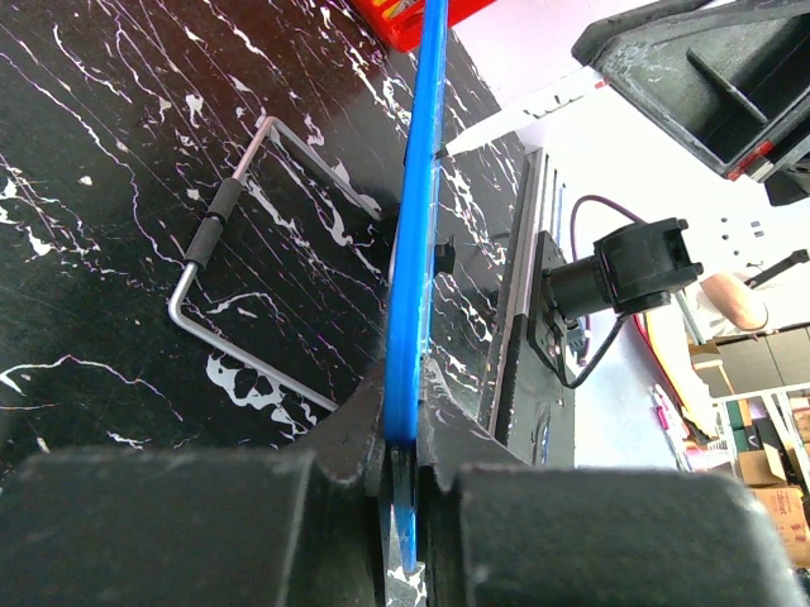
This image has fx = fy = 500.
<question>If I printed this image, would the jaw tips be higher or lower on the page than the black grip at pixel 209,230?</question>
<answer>lower</answer>
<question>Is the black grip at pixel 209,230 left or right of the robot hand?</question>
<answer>left</answer>
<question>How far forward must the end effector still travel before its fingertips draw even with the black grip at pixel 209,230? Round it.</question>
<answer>~4 inches</answer>
